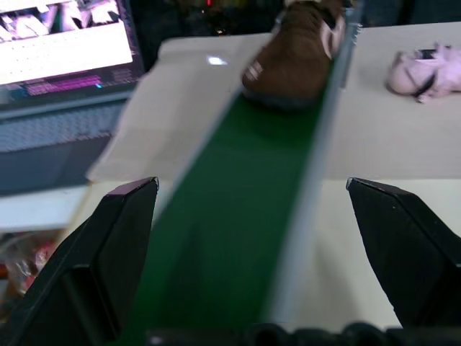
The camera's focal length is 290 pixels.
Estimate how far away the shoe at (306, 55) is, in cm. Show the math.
Physical span ≈ 5.7 cm
Endpoints: (273, 35), (329, 70)
Span in the image = √((329 − 273)² + (70 − 35)²) = 66 px
Distance = focal length × physical span / span in the image = 290 × 5.7 / 66 = 25.0 cm
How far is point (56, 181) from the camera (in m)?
0.420
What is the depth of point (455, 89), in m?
0.339
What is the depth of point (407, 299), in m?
0.072
